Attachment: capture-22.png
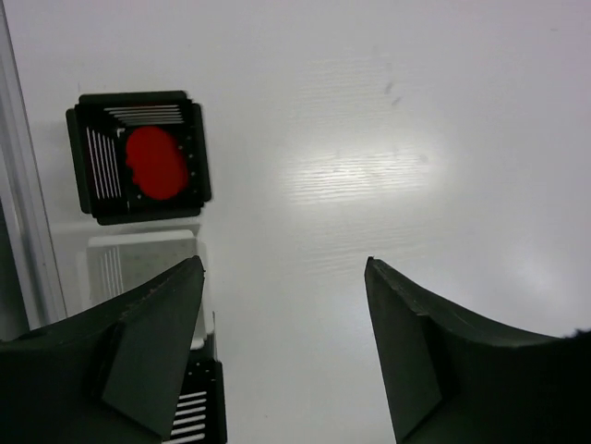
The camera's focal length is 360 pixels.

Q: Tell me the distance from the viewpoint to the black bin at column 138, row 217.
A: 24.9 cm
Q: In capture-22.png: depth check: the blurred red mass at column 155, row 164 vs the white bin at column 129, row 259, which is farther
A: the blurred red mass
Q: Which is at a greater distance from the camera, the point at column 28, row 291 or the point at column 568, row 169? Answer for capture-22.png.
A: the point at column 568, row 169
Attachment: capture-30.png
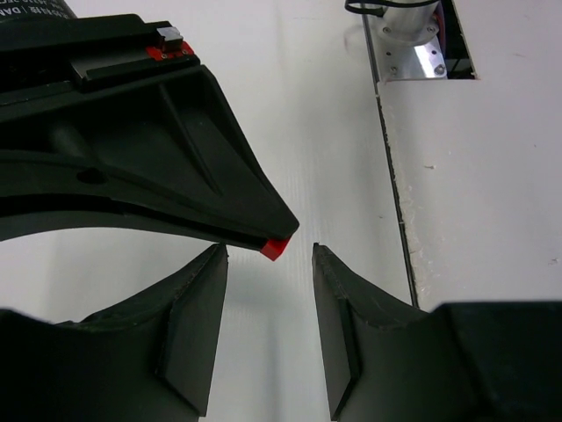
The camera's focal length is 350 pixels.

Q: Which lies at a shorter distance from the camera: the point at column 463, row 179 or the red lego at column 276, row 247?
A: the red lego at column 276, row 247
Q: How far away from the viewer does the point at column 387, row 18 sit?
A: 43.9 cm
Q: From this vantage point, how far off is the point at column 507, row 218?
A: 37.1 cm
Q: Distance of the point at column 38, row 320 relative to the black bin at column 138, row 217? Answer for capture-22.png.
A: 19.0 cm
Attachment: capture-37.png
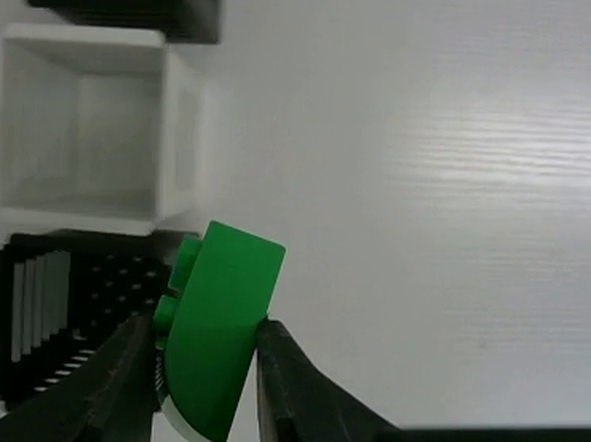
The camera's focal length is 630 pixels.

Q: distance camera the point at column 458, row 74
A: 36.3 cm
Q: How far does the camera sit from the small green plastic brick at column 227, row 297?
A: 14.0 cm
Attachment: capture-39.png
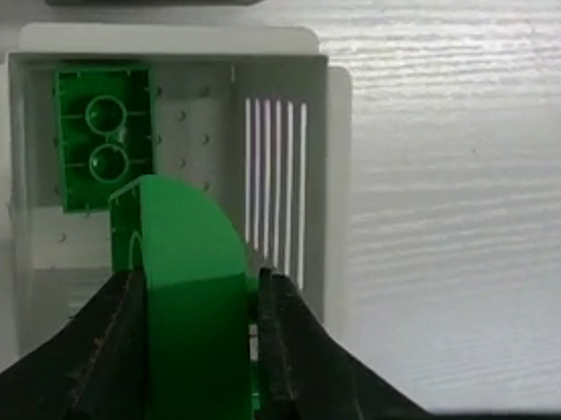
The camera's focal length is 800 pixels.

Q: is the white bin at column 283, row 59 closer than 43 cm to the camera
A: yep
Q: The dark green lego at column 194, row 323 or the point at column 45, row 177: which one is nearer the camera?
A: the dark green lego at column 194, row 323
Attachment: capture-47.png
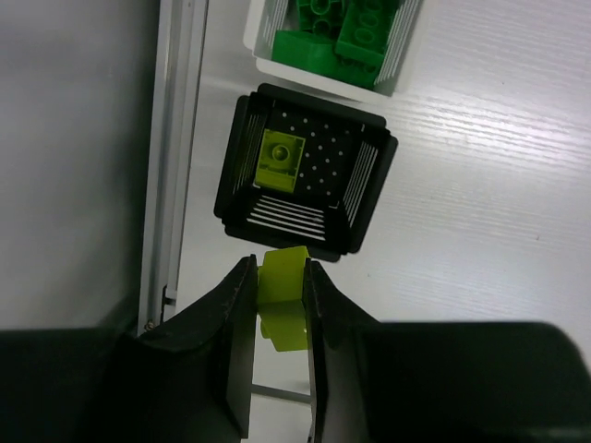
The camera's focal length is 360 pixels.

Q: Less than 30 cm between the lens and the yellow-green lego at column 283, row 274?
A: yep
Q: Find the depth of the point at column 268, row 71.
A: 18.0 cm
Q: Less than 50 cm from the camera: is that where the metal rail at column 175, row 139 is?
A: yep
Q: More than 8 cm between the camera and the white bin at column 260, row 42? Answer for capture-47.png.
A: yep
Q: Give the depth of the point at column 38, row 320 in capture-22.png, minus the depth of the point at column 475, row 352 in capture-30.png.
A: 30.7 cm
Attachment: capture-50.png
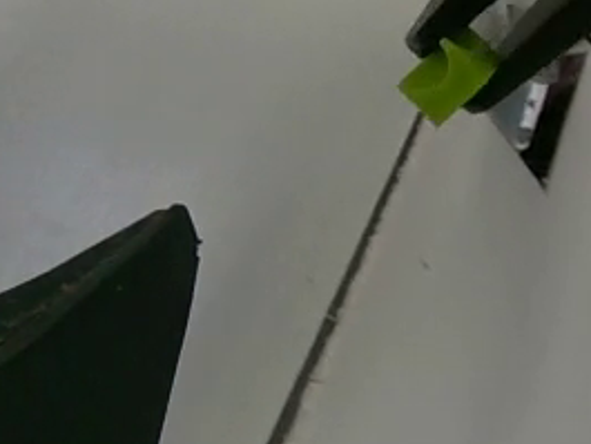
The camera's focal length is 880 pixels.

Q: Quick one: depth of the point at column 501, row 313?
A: 55.5 cm
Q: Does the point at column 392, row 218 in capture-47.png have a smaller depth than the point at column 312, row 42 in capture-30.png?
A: yep
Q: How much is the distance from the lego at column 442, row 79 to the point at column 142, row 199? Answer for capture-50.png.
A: 22.8 cm
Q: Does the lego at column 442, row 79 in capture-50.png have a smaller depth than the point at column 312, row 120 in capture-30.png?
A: yep
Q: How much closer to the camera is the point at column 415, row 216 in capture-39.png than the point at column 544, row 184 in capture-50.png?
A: 29.5 cm
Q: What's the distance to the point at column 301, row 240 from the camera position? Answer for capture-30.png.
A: 36.2 cm
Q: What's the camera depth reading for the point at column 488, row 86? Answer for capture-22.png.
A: 41.6 cm
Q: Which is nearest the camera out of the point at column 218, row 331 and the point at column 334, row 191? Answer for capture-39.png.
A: the point at column 218, row 331
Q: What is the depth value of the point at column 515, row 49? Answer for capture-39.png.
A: 31.5 cm
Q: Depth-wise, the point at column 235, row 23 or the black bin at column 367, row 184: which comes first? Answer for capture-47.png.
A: the black bin at column 367, row 184
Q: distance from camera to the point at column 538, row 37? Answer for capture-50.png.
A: 17.7 cm
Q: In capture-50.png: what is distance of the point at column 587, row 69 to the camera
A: 67.2 cm
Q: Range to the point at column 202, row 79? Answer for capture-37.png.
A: 36.3 cm
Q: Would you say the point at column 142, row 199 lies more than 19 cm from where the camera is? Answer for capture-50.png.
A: yep
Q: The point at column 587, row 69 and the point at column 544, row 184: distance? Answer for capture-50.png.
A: 12.6 cm
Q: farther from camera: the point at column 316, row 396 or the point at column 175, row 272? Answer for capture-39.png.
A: the point at column 175, row 272
